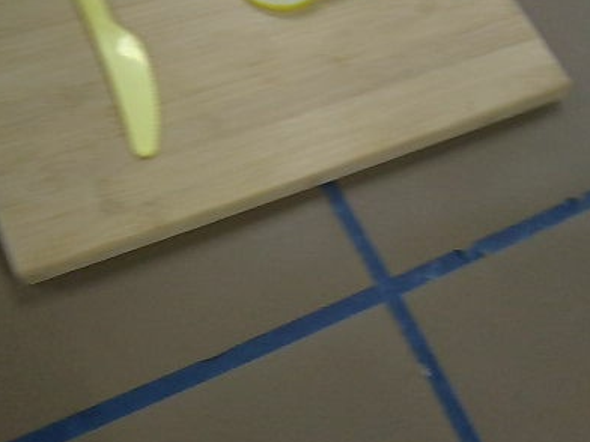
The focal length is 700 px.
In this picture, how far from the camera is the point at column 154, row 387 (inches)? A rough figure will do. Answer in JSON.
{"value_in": 13}
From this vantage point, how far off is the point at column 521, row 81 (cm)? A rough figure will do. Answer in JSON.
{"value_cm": 41}
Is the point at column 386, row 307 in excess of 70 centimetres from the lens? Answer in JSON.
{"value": false}
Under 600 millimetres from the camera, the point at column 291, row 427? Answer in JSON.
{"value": true}
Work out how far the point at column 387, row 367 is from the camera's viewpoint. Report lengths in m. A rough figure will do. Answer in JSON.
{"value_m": 0.35}
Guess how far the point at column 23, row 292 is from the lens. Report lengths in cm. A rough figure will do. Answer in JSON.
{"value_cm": 34}
